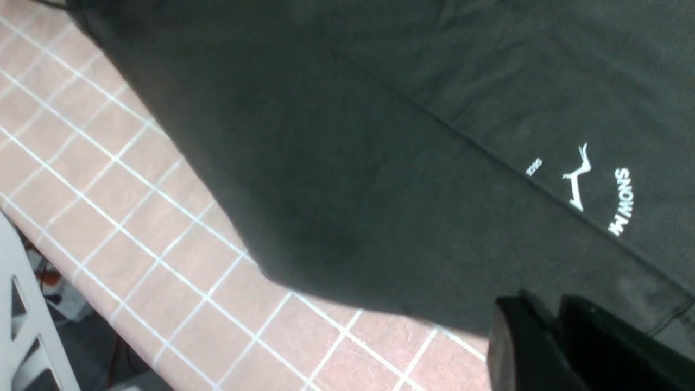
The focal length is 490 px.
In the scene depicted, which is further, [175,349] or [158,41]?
[158,41]

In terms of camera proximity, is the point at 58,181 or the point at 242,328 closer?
the point at 242,328

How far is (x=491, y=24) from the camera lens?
406 mm

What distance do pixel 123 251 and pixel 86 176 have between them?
0.08 meters

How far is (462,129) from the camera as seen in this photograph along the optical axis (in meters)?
0.38

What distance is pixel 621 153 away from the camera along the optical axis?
13.87 inches

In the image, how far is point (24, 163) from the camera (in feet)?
1.39

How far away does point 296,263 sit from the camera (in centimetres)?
35.6

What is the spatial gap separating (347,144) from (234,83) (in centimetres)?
11.8

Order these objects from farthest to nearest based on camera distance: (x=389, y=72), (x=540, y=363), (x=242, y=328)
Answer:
(x=389, y=72), (x=242, y=328), (x=540, y=363)

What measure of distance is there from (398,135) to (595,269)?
0.549 ft

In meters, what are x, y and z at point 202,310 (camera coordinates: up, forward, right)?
(-0.076, 0.354, -0.111)

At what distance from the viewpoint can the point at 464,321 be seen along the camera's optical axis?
1.071 feet

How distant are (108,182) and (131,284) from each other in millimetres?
92

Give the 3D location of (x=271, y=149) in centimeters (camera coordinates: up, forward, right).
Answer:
(4.4, 39.2, -6.9)

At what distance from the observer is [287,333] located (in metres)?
0.34

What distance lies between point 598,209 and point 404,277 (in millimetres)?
141

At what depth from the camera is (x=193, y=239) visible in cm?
37.5

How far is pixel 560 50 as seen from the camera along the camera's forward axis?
38.9 centimetres

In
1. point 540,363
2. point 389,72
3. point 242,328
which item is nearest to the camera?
point 540,363

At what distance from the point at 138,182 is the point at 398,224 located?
214mm

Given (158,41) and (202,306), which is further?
(158,41)

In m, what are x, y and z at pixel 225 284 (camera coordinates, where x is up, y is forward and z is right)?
(-0.058, 0.359, -0.096)
